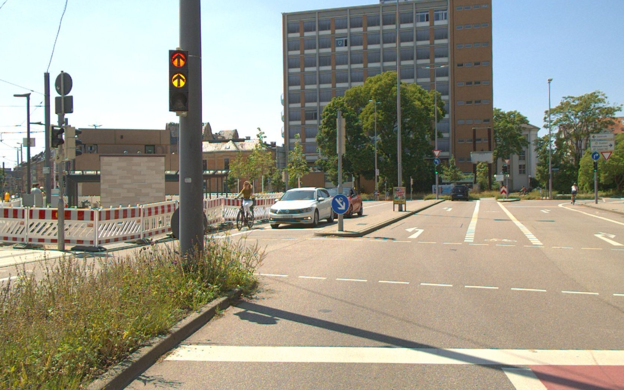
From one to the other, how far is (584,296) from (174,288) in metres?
5.81

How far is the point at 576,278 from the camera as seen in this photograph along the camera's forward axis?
34.5ft

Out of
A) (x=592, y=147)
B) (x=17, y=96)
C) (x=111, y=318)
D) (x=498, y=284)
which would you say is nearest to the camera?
(x=111, y=318)

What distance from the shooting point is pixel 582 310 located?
794 cm

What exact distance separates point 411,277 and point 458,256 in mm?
3599

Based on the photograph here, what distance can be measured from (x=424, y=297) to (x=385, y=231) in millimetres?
11934

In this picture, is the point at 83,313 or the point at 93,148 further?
the point at 93,148

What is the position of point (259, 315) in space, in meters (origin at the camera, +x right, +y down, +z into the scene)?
(-0.63, 1.38, 7.29)

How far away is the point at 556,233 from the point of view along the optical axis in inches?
803

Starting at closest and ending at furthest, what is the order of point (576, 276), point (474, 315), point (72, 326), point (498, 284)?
point (72, 326) < point (474, 315) < point (498, 284) < point (576, 276)

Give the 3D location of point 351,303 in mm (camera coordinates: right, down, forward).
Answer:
(524, 1384, 8093)

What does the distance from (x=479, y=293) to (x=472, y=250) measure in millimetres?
6151

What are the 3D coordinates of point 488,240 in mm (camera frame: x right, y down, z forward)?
(5005, 1244, 17349)

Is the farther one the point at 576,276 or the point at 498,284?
the point at 576,276

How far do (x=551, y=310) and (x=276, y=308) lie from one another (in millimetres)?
3504

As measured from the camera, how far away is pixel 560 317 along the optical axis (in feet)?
24.1

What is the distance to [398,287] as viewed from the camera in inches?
372

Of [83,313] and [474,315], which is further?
[474,315]

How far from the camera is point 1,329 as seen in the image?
3885mm

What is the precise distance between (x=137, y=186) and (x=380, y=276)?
1793 cm

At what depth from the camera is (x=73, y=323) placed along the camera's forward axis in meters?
4.76

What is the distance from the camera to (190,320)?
6.50 m

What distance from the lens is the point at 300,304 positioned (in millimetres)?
8010
